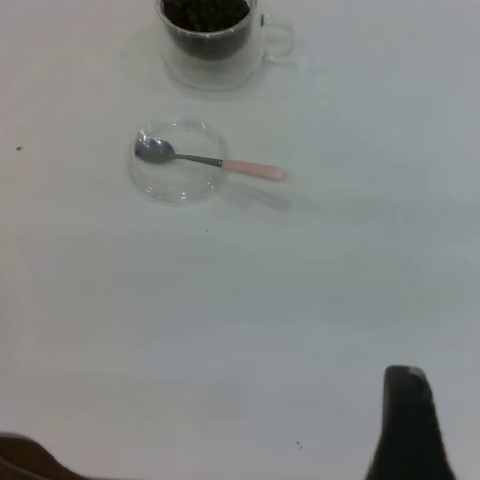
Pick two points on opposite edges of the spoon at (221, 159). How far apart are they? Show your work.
True size ≈ 12.9 cm
Endpoints: (134, 147), (283, 169)
Size in the image = sqrt((283 - 134)^2 + (169 - 147)^2) = 151 px
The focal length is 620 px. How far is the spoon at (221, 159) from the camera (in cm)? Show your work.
Depth = focal length * true size / size in the image = 620 * 12.9 / 151 = 53.0 cm
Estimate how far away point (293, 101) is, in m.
0.571
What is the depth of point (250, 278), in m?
0.489
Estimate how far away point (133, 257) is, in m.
0.491
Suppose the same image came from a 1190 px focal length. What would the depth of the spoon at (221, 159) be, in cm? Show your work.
Depth = focal length * true size / size in the image = 1190 * 12.9 / 151 = 101.7 cm
